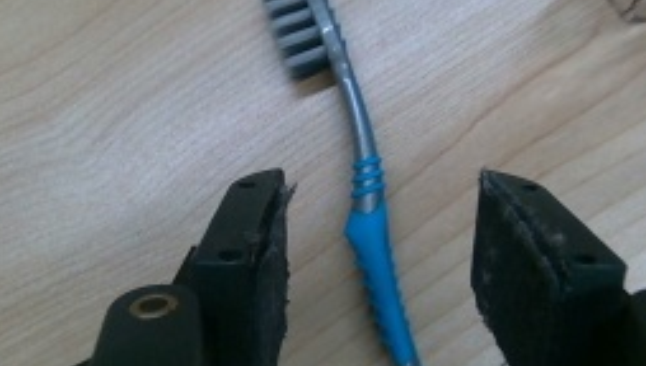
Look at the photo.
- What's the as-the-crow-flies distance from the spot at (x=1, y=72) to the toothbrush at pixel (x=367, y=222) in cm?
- Just about 11.5 cm.
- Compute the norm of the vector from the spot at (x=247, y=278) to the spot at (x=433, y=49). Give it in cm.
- roughly 10.3 cm
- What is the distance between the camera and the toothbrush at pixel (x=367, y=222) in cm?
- 13.6 cm or so.
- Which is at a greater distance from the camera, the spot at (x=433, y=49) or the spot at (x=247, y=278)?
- The spot at (x=433, y=49) sits farther back.
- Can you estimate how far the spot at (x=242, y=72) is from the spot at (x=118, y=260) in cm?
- Somewhere around 6.2 cm.
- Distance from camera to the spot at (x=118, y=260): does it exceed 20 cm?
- Nope
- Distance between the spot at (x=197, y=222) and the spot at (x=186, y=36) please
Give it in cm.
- 5.4 cm or so.
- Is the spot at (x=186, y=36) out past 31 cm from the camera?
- Nope
